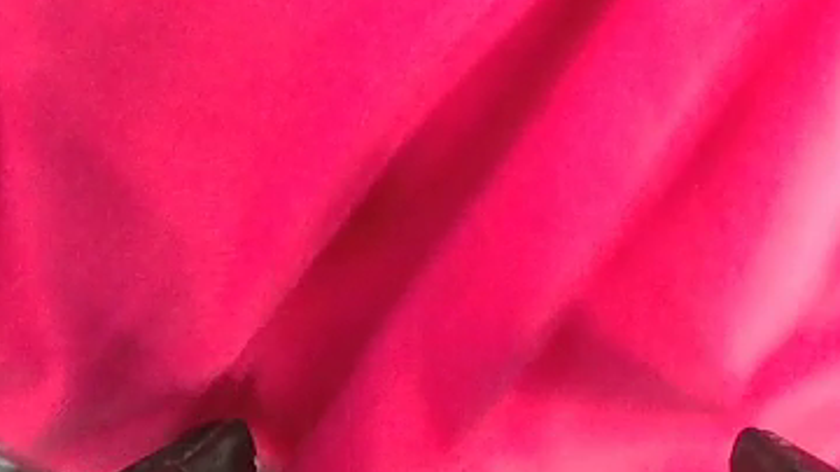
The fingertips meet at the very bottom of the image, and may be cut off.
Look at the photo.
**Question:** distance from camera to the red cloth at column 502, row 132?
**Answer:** Approximately 11.8cm

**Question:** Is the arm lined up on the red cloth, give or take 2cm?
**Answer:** Nope

